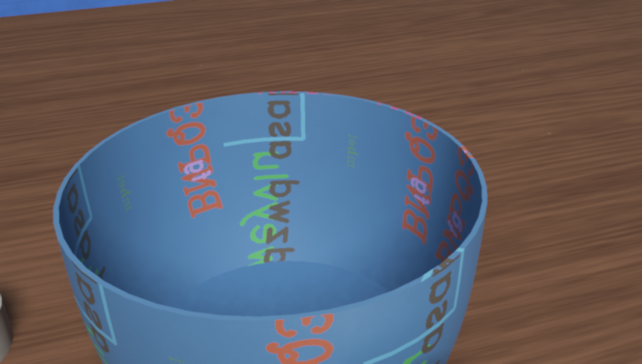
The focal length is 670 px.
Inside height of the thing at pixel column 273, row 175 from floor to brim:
8.3cm
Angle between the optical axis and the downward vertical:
59°
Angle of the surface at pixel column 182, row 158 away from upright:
2°
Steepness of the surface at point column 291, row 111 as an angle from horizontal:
90°
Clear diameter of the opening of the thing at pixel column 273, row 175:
14.1cm
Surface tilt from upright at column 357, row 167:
4°
